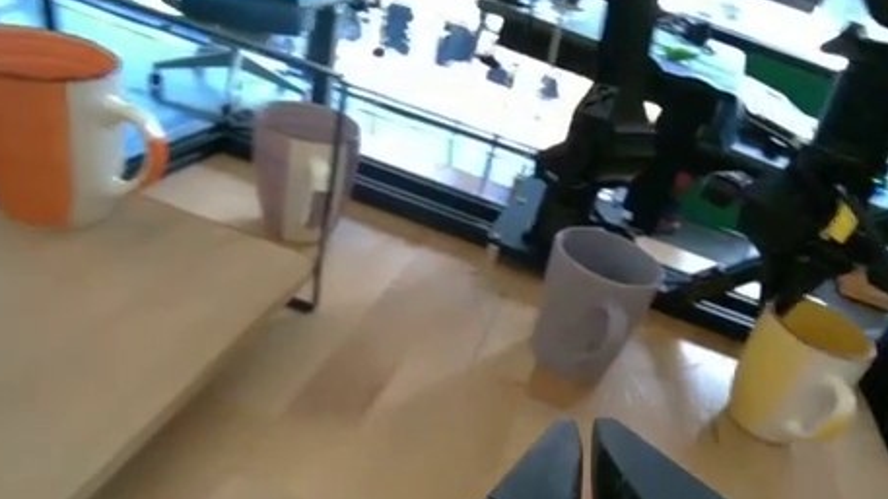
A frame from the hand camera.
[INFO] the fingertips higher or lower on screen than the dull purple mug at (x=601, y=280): lower
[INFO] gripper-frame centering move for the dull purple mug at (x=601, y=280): right by 45 millimeters and down by 63 millimeters
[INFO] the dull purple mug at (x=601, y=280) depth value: 450 millimeters
